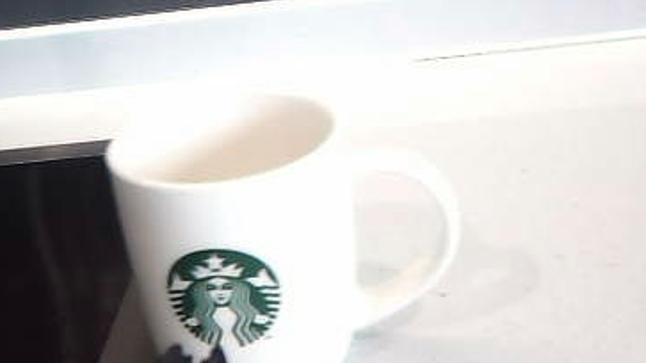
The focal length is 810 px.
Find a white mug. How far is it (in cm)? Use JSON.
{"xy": [232, 184], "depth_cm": 25.9}
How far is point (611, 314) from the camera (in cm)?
31.3
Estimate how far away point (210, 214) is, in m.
0.26
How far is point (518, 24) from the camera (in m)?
0.60
